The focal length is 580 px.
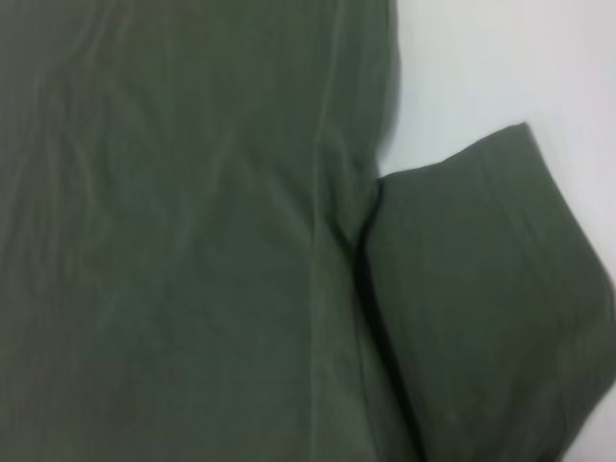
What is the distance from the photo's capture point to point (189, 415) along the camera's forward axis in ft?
0.894

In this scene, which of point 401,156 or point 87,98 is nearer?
point 401,156

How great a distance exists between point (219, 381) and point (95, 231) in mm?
144

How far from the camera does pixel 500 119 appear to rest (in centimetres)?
24.1

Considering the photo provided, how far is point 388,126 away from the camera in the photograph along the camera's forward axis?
0.266 m

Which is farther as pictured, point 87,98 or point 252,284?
point 87,98

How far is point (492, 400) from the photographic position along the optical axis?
0.205m

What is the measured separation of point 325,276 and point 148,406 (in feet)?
0.386

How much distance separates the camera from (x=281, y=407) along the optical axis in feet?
0.806

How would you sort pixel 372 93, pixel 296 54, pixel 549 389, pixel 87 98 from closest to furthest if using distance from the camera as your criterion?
pixel 549 389, pixel 372 93, pixel 296 54, pixel 87 98

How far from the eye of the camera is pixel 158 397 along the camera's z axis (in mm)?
287

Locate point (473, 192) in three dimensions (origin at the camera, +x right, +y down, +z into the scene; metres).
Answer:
(0.064, -0.016, 0.235)

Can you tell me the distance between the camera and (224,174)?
31.0 centimetres

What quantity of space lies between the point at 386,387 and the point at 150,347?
0.136 m

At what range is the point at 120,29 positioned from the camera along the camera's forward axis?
41.1cm

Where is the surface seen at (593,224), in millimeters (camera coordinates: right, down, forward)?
(99, -3, 209)

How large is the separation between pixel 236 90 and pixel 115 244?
0.375ft

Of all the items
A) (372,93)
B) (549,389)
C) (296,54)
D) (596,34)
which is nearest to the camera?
(549,389)

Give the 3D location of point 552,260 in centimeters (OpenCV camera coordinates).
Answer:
(8.6, 1.0, 21.2)

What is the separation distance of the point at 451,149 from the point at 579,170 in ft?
0.171

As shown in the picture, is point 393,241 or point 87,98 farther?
point 87,98

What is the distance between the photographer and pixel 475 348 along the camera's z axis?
213 mm

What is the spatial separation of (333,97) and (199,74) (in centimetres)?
11.2
